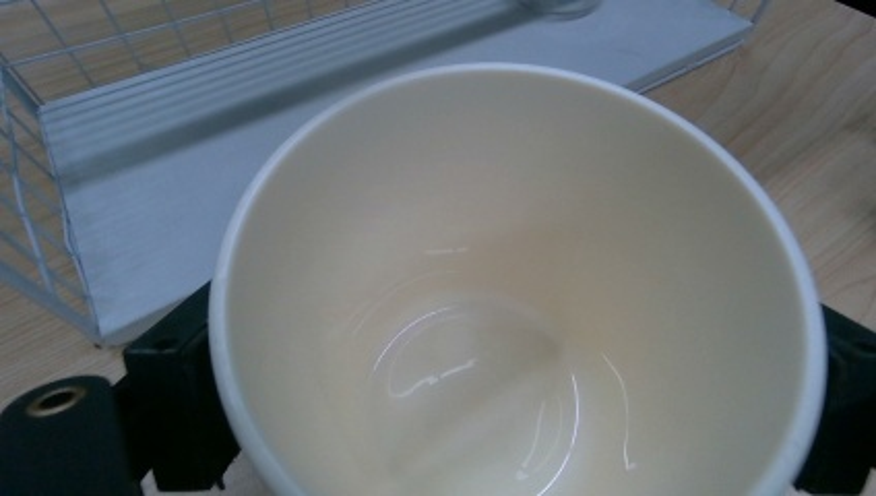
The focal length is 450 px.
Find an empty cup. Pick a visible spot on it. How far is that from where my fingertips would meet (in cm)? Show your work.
Where the fingertips would meet: pixel (476, 278), depth ≈ 11.4 cm
Empty cup: pixel (496, 311), depth ≈ 13.2 cm
Ahead = object depth - fingertip depth = 13.2 - 11.4 = 1.8 cm
Right of the fingertips ≈ 0.8 cm
Down from the fingertips ≈ 1.1 cm
Total distance = √(ahead² + right² + down²) = √(1.8² + 0.8² + 1.1²) = 2.3 cm
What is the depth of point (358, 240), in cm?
9.8
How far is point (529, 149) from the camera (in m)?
0.10
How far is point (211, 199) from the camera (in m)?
0.20
